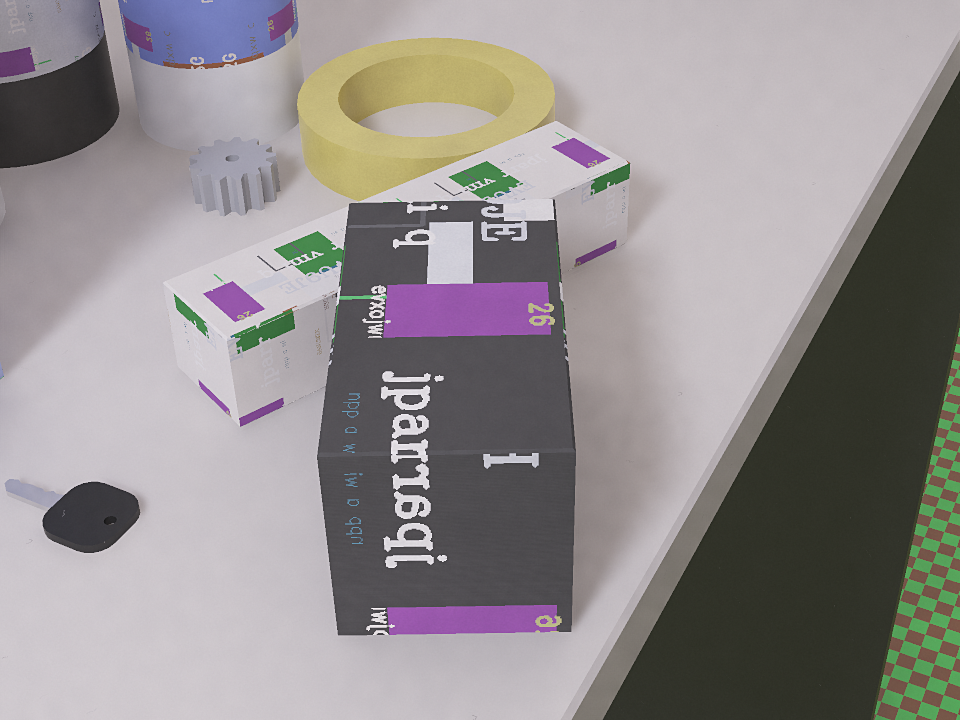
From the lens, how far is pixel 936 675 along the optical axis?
4.956ft

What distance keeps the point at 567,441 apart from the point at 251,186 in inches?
10.43

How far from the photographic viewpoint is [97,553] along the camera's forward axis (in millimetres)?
452

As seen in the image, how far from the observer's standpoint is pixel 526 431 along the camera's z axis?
1.266 ft

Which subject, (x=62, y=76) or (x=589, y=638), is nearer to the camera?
(x=589, y=638)

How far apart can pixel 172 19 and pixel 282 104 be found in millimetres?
64

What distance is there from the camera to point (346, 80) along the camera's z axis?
64.7cm

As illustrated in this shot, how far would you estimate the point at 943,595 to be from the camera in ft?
5.242

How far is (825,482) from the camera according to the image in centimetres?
114.3

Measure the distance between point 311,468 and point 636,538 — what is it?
0.356ft

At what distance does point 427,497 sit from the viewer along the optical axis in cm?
39.0

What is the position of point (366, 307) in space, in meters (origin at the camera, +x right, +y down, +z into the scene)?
(-0.033, -0.015, 0.432)

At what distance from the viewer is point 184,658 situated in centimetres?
41.8

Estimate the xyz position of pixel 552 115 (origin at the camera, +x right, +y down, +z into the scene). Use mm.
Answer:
(31, -104, 627)

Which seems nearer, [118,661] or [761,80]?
[118,661]

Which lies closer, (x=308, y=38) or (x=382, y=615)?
(x=382, y=615)

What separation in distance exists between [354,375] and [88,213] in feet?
0.813
